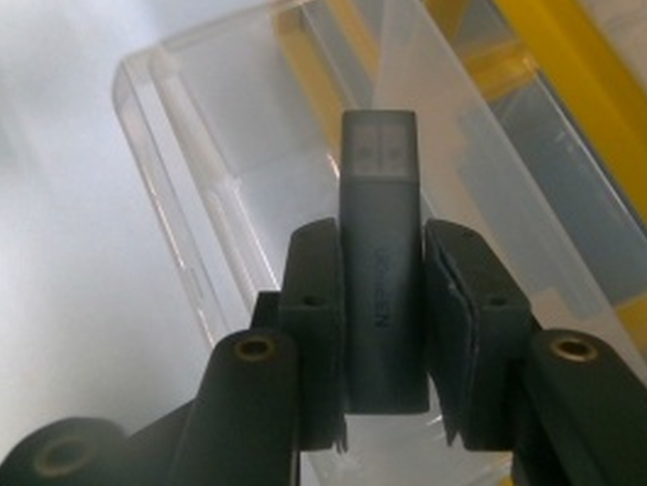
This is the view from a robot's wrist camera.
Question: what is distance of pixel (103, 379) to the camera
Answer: I'd estimate 296 millimetres.

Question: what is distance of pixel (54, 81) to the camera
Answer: I'd estimate 350 millimetres.

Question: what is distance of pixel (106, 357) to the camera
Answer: I'd estimate 300 millimetres.

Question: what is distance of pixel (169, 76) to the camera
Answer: I'd estimate 127 millimetres.

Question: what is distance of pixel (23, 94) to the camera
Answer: I'd estimate 348 millimetres.

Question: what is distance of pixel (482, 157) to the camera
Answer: I'd estimate 170 millimetres.

